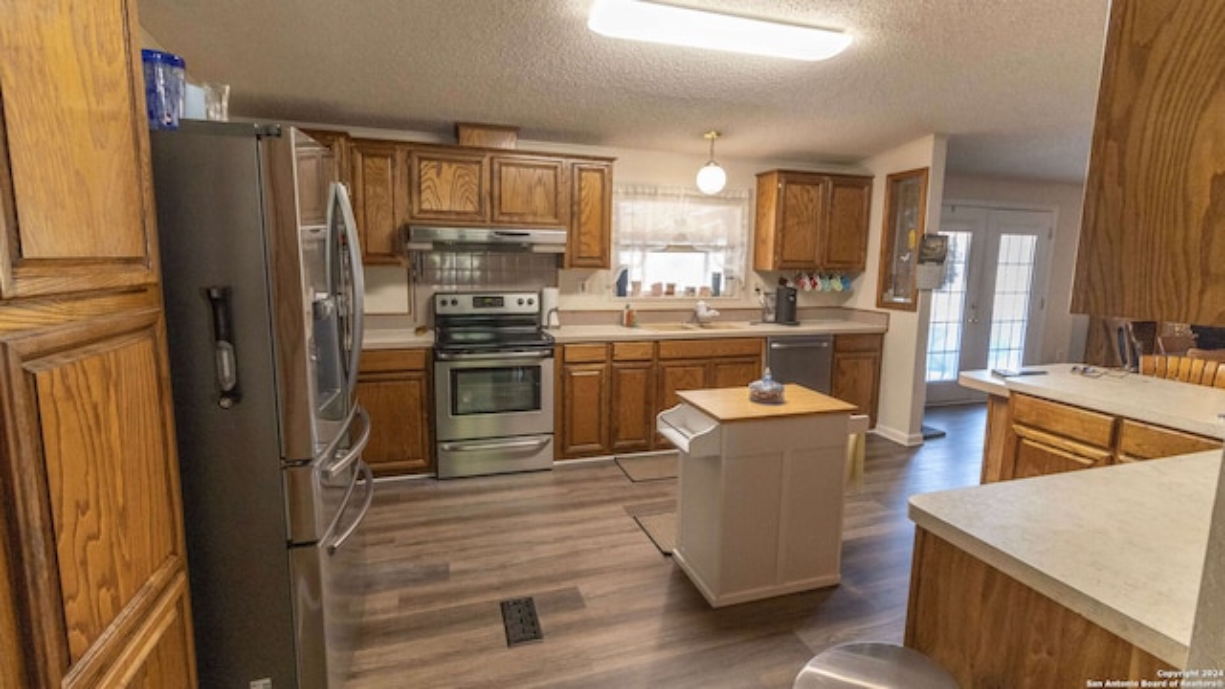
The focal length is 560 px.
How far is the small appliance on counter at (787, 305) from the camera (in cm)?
476.2
